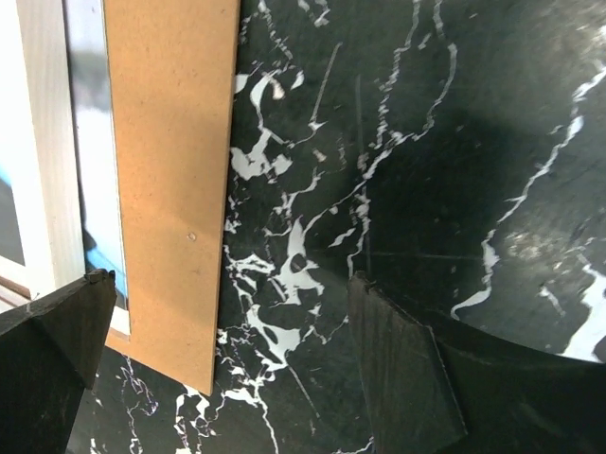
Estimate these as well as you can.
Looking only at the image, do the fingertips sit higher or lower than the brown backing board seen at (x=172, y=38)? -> Lower.
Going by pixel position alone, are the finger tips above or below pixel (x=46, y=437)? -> Above.
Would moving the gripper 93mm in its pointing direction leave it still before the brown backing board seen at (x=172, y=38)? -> No.
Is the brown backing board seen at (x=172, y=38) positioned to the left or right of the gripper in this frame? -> Left.
